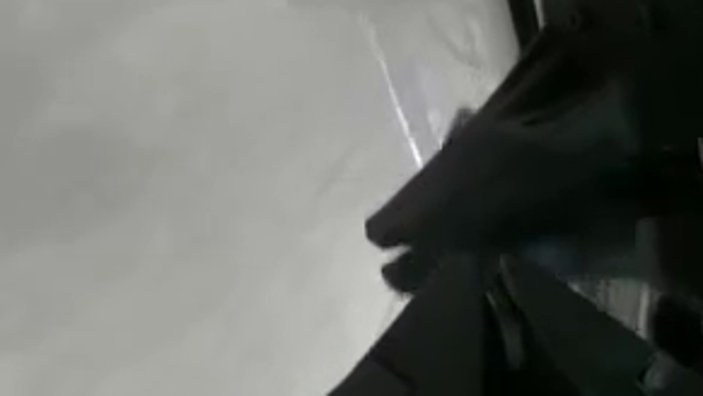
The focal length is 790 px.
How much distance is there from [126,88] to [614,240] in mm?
134

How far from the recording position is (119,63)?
213 mm

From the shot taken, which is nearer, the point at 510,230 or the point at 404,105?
the point at 510,230

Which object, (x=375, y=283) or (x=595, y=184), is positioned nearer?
(x=595, y=184)

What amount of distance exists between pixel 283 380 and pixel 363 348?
5.7 centimetres

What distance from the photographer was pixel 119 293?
8.34 inches

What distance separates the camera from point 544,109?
162mm

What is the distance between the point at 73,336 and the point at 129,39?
8.0 centimetres

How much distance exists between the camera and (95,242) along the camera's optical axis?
0.206 meters

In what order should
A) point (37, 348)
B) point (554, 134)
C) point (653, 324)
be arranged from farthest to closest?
point (653, 324) > point (37, 348) > point (554, 134)

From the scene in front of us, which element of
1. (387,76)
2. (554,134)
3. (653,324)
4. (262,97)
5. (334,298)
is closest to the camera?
(554,134)

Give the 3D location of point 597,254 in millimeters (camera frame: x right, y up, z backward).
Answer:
(52, -12, -162)

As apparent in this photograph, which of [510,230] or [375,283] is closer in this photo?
[510,230]

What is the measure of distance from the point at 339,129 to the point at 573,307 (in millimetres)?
235

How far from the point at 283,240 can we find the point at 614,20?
15.3cm

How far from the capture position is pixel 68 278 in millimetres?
198

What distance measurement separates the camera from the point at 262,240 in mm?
268

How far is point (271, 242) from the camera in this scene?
0.273 meters

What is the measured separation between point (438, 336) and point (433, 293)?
0.013 metres

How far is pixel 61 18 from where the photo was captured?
0.197 m

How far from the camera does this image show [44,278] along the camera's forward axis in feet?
0.629

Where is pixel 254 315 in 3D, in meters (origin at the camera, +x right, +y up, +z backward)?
(-0.031, -0.038, -0.263)

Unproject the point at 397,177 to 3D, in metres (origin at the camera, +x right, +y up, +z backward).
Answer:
(0.022, 0.010, -0.360)
